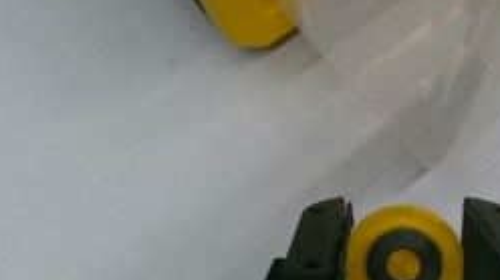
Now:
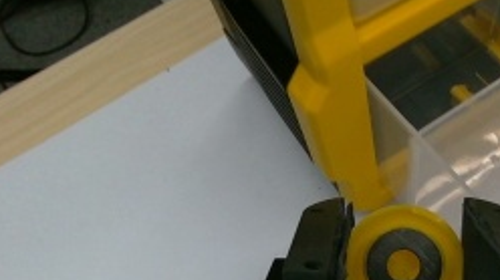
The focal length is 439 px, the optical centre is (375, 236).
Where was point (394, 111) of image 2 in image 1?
out of view
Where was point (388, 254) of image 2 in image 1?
moved
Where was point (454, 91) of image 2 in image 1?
out of view
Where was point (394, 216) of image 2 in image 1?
moved
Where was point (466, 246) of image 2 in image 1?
on the gripper
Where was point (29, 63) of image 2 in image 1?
out of view
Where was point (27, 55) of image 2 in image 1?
out of view
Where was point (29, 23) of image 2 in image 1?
out of view
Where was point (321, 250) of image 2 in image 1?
on the gripper
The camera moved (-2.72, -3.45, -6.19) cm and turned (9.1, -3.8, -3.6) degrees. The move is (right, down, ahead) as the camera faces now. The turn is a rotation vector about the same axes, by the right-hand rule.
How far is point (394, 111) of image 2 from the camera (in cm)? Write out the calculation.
In image 1: out of view, so can't triangulate
Depth by eye ≈ 15.8 cm
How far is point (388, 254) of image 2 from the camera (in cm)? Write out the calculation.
In image 1: it moved, so can't triangulate
Depth by eye ≈ 9.5 cm
